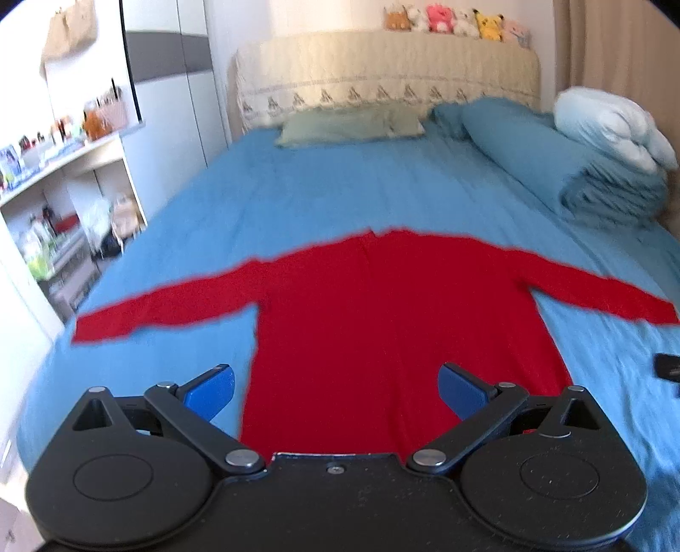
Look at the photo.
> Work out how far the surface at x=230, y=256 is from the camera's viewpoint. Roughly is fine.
I'd say 63 cm.
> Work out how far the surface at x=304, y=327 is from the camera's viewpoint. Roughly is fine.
I'd say 46 cm.
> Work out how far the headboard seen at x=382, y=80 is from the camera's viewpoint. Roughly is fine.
I'd say 141 cm.
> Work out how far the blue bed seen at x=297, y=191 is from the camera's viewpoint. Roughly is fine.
I'd say 86 cm.
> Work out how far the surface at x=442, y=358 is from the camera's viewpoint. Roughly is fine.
I'd say 40 cm.
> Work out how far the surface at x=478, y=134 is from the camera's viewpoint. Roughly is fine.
I'd say 105 cm.
